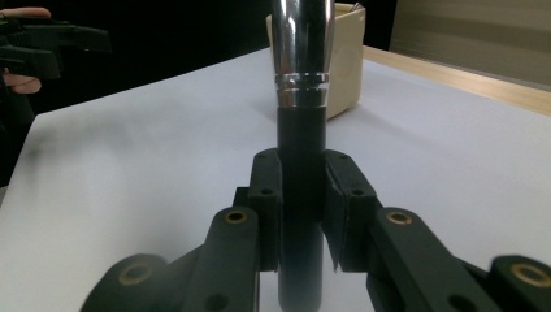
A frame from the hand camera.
Q: How far away does the shiny silver collar at pixel (300, 52) sit from the point where this was shot? Answer in centimeters.
A: 7.3 cm
Q: How far away does pixel (146, 111) sit from the point where this was shot? Answer in centimeters.
A: 40.6 cm
Q: How far away does pixel (484, 34) sit from the point where this was shot? Answer in centimeters.
A: 120.4 cm
Q: How far away does pixel (231, 87) sit from the point where this was shot? Answer in centimeters.
A: 43.4 cm
Q: How far away does pixel (512, 79) sit from the point where this was shot? Answer in centimeters.
A: 120.0 cm
